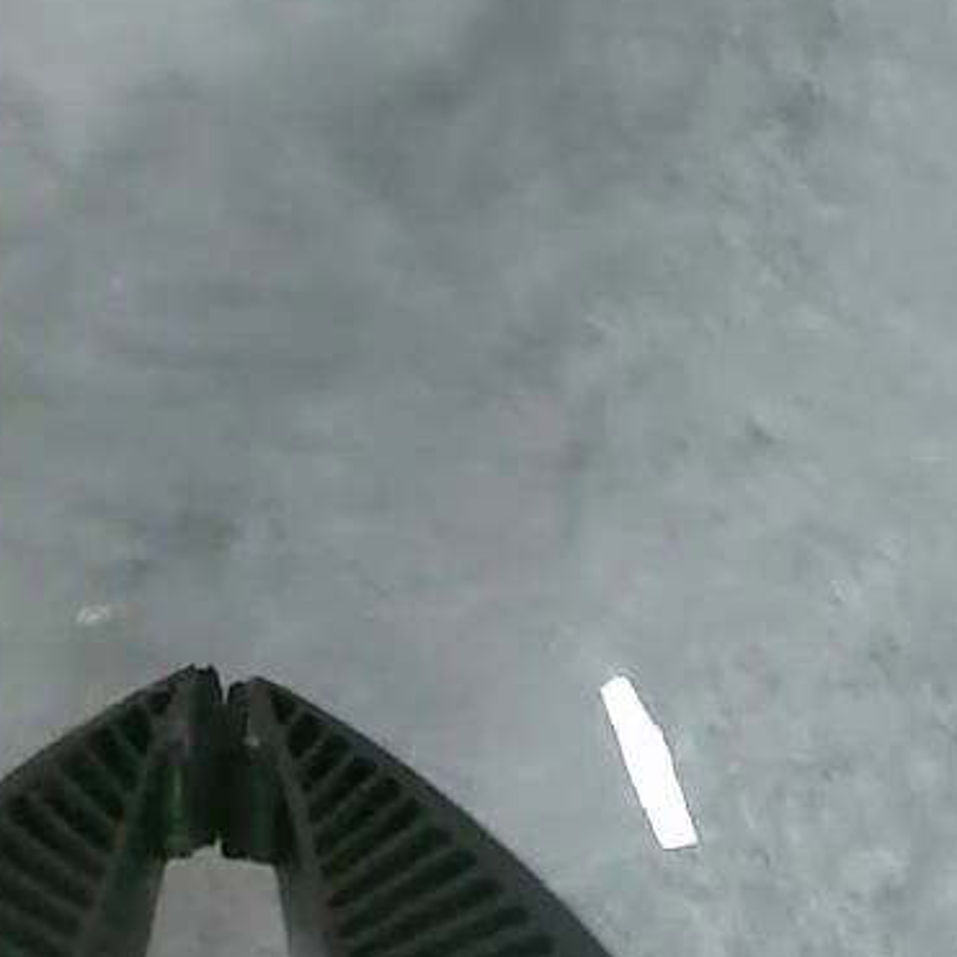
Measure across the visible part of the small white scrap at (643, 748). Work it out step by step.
True span: about 4.4 cm
Opposite edges: (619, 677), (679, 850)
Span in the image = sqrt((679 - 619)^2 + (850 - 677)^2) = 183 px
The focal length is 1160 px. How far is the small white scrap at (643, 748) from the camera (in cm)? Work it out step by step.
Depth = focal length * true span / span in the image = 1160 * 4.4 / 183 = 27.9 cm
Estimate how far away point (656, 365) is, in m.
0.268
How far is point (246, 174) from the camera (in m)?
0.257
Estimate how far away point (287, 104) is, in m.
0.257
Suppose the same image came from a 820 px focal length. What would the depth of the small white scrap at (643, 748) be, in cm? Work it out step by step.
Depth = focal length * true span / span in the image = 820 * 4.4 / 183 = 19.7 cm
